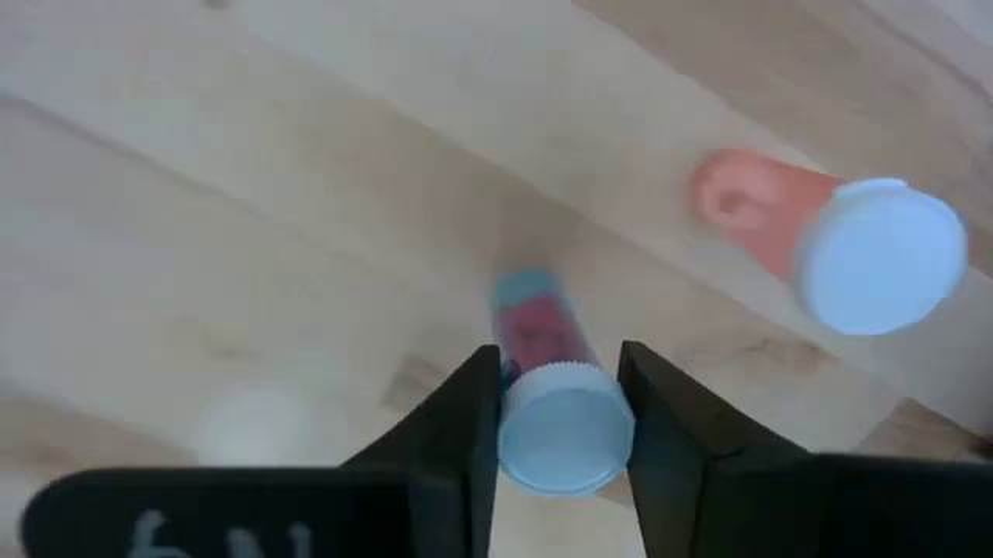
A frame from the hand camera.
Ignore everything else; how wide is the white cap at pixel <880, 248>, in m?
roughly 0.025 meters
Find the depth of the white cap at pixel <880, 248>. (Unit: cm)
roughly 8.2 centimeters
